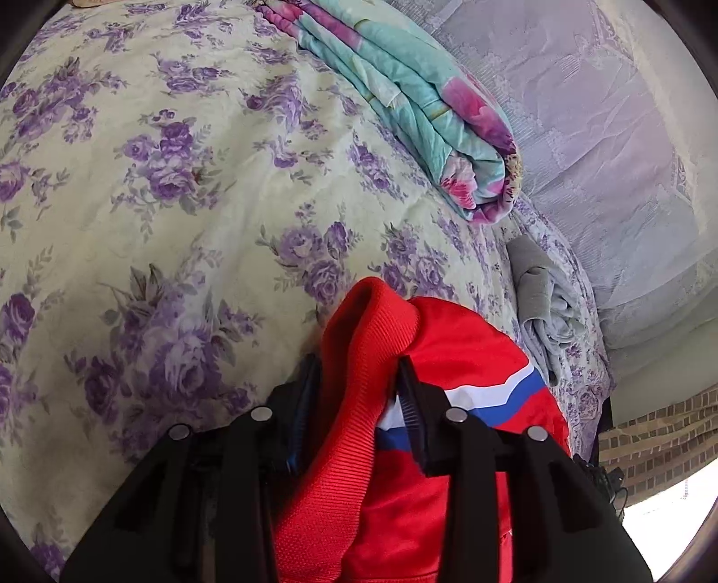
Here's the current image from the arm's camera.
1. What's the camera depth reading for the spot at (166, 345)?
Around 2.6 in
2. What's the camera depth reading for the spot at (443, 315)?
Around 5.1 in
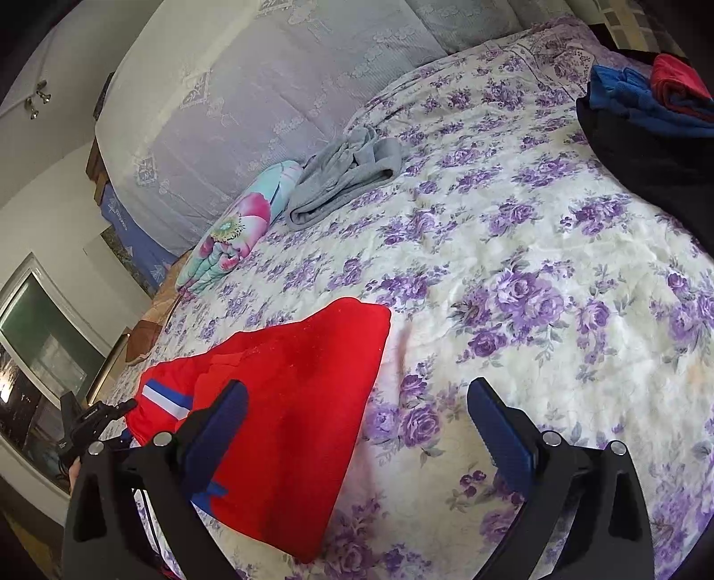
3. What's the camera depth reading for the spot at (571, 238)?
Around 5.2 in
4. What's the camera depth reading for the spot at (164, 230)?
Around 42.4 in
